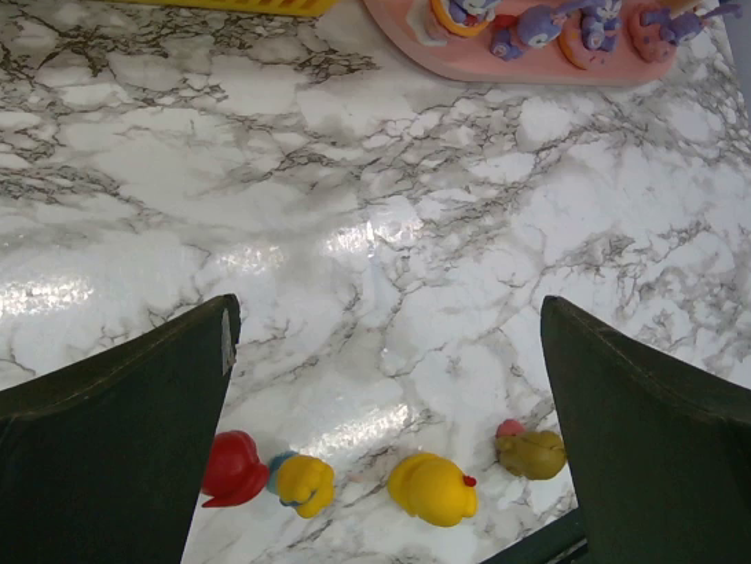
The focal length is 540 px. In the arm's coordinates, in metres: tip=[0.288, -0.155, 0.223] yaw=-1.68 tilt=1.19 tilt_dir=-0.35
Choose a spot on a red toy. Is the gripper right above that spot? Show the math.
Red toy: pixel (237, 475)
Going straight down, the gripper lands at: (223, 343)
Gap right in the image ≈ 0.002 m
Gap up in the image ≈ -0.067 m
Image right, in the arm's axes = (cos(yaw), sin(yaw)) = (cos(-1.68), sin(-1.68)) = (-0.109, -0.994)
Image up, in the arm's axes = (-sin(yaw), cos(yaw)) = (0.994, -0.109)
Move = gap right × image right + gap up × image up = 0.002 × (-0.109, -0.994) + (-0.067) × (0.994, -0.109) = (-0.067, 0.005) m
Goal = tip + move = (0.288, -0.155) + (-0.067, 0.005) = (0.221, -0.150) m
Length of the move = √((-0.067)² + 0.005²) = 0.067 m
Lined up (within 0.02 m)? 0.067 ≥ 0.02, so no
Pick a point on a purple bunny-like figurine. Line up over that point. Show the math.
Purple bunny-like figurine: pixel (527, 30)
Going straight down, the gripper lands at: (223, 343)
Gap right in the image ≈ 0.187 m
Gap up in the image ≈ 0.236 m
Image right, in the arm's axes = (cos(yaw), sin(yaw)) = (cos(-1.68), sin(-1.68)) = (-0.109, -0.994)
Image up, in the arm's axes = (-sin(yaw), cos(yaw)) = (0.994, -0.109)
Move = gap right × image right + gap up × image up = 0.187 × (-0.109, -0.994) + 0.236 × (0.994, -0.109) = (0.214, -0.212) m
Goal = tip + move = (0.288, -0.155) + (0.214, -0.212) = (0.502, -0.367) m
Length of the move = √(0.214² + (-0.212)²) = 0.301 m
Lined up before the move (within 0.02 m)? 0.301 ≥ 0.02, so no
